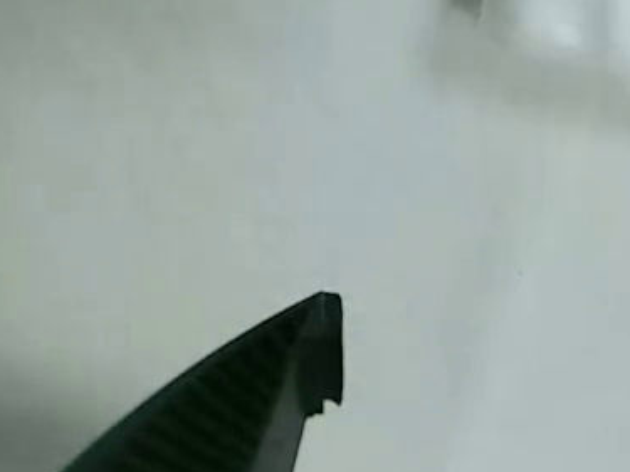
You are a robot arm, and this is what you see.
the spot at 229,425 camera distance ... 101 millimeters.
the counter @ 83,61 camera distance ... 252 millimeters.
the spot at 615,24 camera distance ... 211 millimeters.
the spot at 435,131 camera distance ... 254 millimeters.
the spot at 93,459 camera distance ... 93 millimeters.
